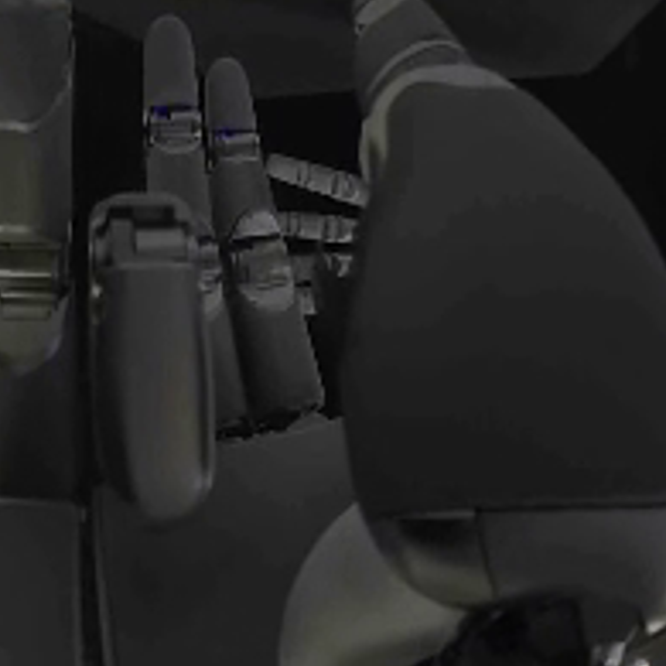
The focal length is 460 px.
Question: With the surface at x=93, y=8 as zero, what's the depth of the surface at x=616, y=131 (m)?
Answer: 0.748 m.

Question: Please report the distance between the lens and the surface at x=640, y=100. Report lengths in m.
Answer: 1.073 m.

Question: Compare the depth of the surface at x=623, y=93 and the surface at x=264, y=49. Which is farther?
Answer: The surface at x=623, y=93.

Question: how far away is the surface at x=476, y=25 from the camera in this shot
Report lengths in m.
Answer: 0.426 m.

Question: Distance of the surface at x=640, y=100 relative to the surface at x=476, y=25 (m)?
Answer: 1.007 m.

